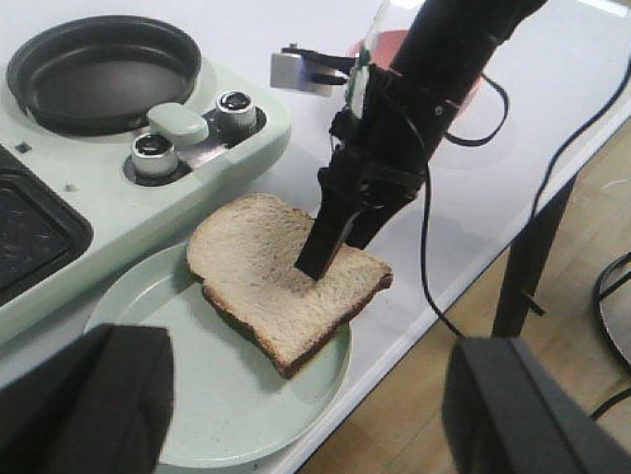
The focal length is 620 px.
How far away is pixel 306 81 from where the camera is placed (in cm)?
43.7

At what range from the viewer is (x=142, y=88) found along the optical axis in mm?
575

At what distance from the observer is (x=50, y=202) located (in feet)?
1.520

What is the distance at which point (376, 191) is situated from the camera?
0.418m

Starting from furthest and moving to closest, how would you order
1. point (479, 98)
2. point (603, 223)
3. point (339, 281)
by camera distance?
point (603, 223), point (479, 98), point (339, 281)

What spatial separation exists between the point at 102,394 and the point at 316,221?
0.338 m

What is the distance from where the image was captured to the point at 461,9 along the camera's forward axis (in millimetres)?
373

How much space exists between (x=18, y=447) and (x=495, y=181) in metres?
0.551

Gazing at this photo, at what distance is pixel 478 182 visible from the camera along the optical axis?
0.579m

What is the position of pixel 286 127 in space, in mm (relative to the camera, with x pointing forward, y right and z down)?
(536, -25, -94)

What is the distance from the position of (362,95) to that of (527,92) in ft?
1.177

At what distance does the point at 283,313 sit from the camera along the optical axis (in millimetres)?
435

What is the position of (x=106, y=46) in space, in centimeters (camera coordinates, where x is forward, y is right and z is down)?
(61.2, -20.5, -18.7)

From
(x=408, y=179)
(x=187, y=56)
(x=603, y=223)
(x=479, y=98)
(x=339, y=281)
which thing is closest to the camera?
(x=408, y=179)

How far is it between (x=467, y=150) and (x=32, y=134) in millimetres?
394

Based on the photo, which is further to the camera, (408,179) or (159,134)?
(159,134)

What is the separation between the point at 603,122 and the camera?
64.3 cm

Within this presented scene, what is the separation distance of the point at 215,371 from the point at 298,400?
2.48 inches

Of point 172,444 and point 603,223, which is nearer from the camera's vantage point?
point 172,444

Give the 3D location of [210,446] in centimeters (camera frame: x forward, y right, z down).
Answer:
(39.9, -6.7, 13.3)

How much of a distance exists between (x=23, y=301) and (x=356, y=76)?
0.841 feet

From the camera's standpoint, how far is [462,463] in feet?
0.340

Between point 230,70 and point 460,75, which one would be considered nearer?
point 460,75
